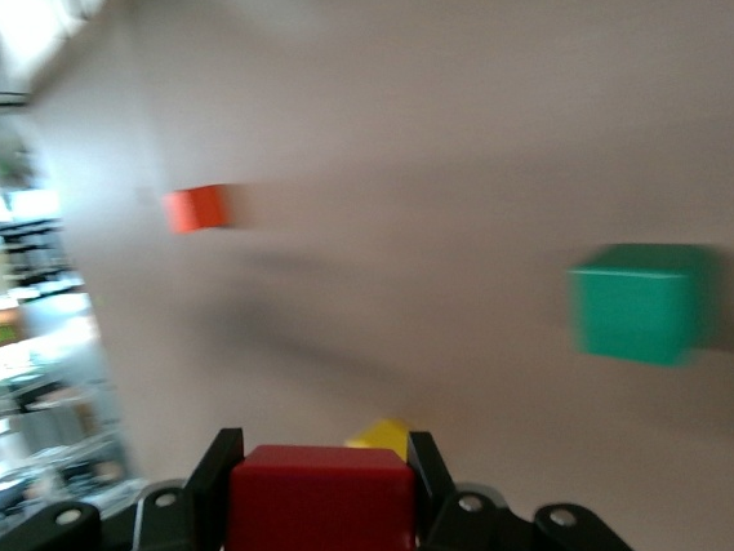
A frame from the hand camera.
the red block @ 319,505 observed depth (inches) ... 5
the spot at 704,480 z distance from camera (inches) ... 11
lens-to-spot at 75,209 distance (inches) ... 45
